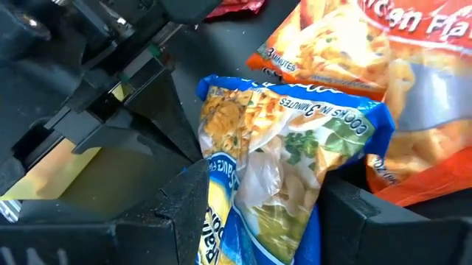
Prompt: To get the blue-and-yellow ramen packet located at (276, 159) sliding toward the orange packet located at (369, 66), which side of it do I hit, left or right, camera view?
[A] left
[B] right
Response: [A] left

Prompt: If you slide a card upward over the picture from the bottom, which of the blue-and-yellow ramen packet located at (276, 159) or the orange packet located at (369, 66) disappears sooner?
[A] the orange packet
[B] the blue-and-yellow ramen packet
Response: [B] the blue-and-yellow ramen packet

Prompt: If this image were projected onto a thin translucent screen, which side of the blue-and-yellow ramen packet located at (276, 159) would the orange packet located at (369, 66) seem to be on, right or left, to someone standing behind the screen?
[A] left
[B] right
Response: [A] left

